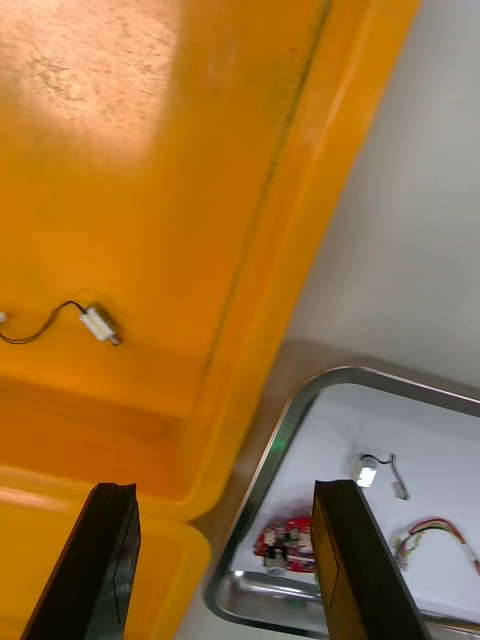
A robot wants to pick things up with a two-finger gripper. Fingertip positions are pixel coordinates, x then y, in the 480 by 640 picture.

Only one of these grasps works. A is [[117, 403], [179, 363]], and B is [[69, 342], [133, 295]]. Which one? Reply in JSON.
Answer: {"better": "B", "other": "misses"}

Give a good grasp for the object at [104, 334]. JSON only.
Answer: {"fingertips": [[84, 337], [125, 310]]}

